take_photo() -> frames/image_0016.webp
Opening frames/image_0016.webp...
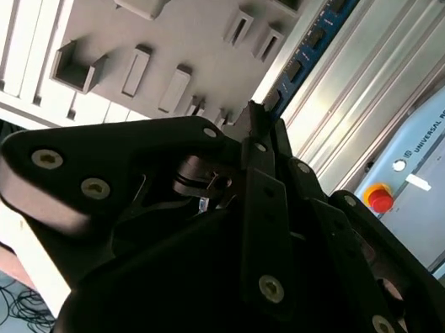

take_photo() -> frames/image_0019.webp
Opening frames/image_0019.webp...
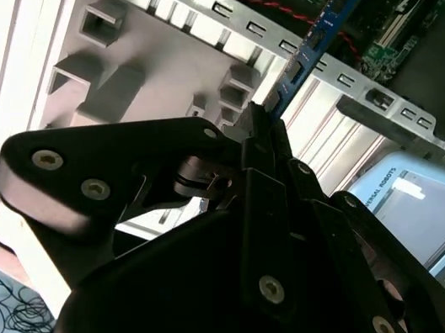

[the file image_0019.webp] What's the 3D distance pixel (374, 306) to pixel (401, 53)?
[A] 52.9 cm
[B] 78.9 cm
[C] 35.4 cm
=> C
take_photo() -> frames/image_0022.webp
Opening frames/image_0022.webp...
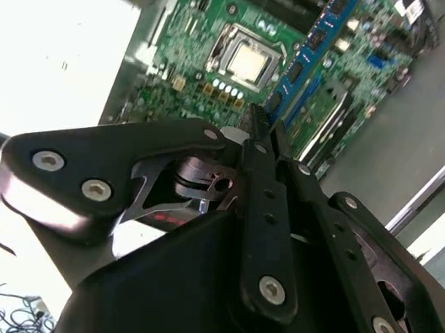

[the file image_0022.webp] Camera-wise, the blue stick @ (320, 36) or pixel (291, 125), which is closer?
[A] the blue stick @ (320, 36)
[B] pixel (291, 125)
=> A
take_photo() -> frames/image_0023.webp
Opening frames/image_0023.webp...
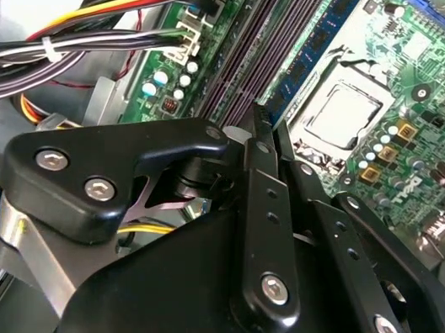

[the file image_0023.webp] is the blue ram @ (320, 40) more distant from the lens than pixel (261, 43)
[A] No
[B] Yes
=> A
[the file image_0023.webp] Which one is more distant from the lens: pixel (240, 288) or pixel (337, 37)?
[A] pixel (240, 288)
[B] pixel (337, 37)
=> B
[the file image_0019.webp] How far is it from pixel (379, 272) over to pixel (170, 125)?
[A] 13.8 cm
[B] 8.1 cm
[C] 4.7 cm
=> B
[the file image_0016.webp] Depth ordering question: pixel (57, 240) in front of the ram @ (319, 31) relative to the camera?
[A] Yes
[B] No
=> A
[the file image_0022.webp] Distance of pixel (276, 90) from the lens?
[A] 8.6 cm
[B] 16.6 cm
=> B
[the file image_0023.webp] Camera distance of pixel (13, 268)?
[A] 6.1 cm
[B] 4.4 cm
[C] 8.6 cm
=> C
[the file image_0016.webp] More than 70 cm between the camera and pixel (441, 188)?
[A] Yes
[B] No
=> B
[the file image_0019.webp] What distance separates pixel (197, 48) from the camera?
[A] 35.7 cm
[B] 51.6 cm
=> A
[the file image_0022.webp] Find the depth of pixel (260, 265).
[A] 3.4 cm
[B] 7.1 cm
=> B
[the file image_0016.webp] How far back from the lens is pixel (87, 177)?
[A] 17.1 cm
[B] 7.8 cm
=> B
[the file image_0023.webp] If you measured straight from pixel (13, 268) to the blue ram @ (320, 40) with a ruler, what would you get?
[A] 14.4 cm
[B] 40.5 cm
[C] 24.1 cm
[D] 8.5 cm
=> A
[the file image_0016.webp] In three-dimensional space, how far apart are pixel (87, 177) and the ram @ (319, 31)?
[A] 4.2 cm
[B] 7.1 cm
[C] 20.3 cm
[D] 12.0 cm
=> D
